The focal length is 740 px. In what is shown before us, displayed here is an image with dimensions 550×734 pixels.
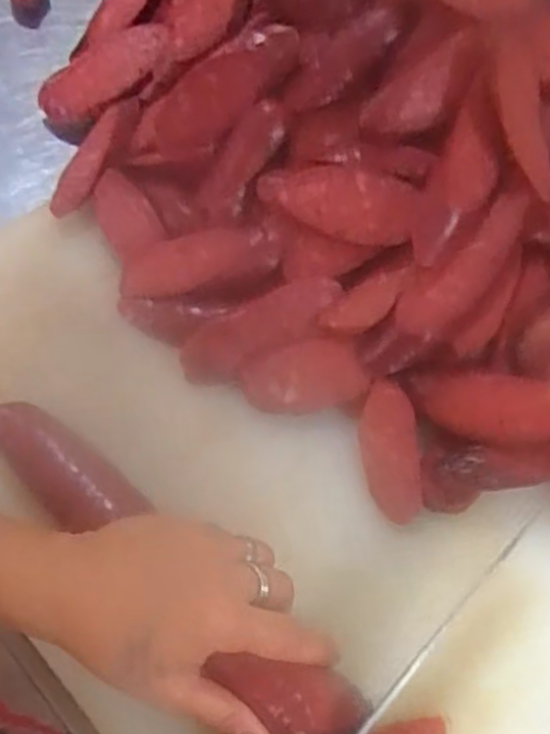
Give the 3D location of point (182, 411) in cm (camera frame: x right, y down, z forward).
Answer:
(-5.6, 3.0, 44.3)

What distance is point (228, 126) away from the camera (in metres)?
0.484

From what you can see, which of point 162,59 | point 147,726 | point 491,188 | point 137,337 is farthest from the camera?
point 162,59

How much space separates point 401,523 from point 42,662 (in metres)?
0.213

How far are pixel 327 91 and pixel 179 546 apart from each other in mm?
279

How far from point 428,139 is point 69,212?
0.220 meters

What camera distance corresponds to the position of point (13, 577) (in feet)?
1.032

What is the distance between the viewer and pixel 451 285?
1.398ft

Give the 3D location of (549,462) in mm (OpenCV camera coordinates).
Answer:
(148, 56, 414)

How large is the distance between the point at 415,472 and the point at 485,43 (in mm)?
218

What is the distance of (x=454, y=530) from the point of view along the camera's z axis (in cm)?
40.8

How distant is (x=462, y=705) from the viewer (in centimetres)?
36.8

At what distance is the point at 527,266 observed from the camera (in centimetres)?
43.2

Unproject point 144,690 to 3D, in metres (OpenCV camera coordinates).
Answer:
(-0.059, 0.145, 0.308)

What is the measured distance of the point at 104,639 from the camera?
0.305 metres

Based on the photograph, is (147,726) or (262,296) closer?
(147,726)

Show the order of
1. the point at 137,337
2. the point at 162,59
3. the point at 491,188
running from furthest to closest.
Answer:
1. the point at 162,59
2. the point at 137,337
3. the point at 491,188

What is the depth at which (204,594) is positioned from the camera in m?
0.314

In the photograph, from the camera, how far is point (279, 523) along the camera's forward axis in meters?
0.416

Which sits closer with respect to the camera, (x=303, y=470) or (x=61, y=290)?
(x=303, y=470)

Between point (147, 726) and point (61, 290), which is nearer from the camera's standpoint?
point (147, 726)

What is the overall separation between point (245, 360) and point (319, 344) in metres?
0.044

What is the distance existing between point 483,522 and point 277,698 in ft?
0.512
